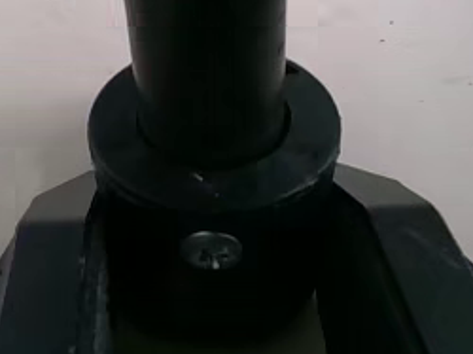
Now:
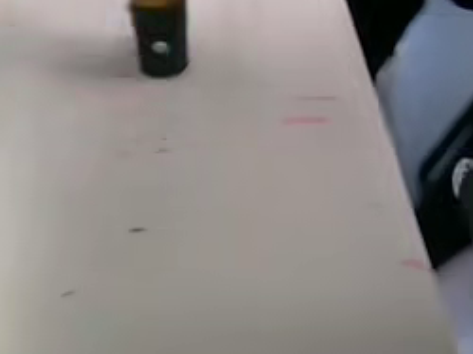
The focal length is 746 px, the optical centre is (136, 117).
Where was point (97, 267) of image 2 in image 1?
out of view
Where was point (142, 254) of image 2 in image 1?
out of view
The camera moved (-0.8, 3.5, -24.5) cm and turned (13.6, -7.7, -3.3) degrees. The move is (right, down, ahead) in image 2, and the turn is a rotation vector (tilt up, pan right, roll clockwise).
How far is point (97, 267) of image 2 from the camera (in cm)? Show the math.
Same point in image 1: out of view, so can't triangulate
Depth ≈ 25.9 cm
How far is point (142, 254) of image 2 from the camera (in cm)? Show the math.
Same point in image 1: out of view, so can't triangulate
Depth ≈ 26.4 cm
